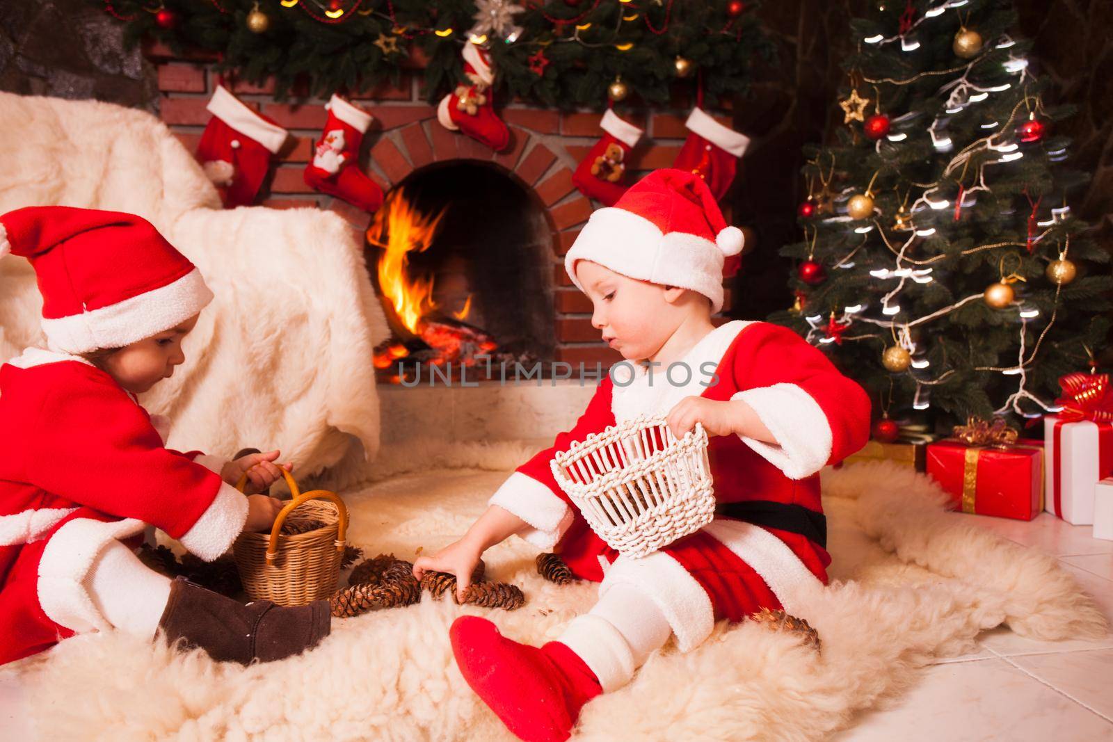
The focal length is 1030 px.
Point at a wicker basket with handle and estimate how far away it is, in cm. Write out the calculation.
Position in the image: (639, 484)
Edges: (552, 472), (714, 494)
Apparent size = sqrt((714 - 552)**2 + (494 - 472)**2) = 163 px
True size ~ 17.8 cm
Distance from the camera = focal length * true size / apparent size = 1030 * 17.8 / 163 = 112.5 cm
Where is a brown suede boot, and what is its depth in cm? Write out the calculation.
Position in the image: (241, 624)
Edges: (163, 615), (327, 633)
Apparent size = sqrt((327 - 163)**2 + (633 - 615)**2) = 165 px
True size ~ 18.8 cm
Distance from the camera = focal length * true size / apparent size = 1030 * 18.8 / 165 = 117.4 cm
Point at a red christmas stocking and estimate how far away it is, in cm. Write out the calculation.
Position in the image: (237, 148)
Edges: (222, 85), (242, 205)
Apparent size = sqrt((242 - 222)**2 + (205 - 85)**2) = 122 px
True size ~ 25.2 cm
Distance from the camera = focal length * true size / apparent size = 1030 * 25.2 / 122 = 212.8 cm
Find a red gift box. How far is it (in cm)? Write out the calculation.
Position in the image: (990, 478)
Edges: (927, 463), (1043, 489)
Apparent size = sqrt((1043 - 927)**2 + (489 - 463)**2) = 119 px
True size ~ 20.5 cm
Distance from the camera = focal length * true size / apparent size = 1030 * 20.5 / 119 = 177.4 cm
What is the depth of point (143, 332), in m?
1.245
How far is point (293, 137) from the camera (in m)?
2.225
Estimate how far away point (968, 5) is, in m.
1.878
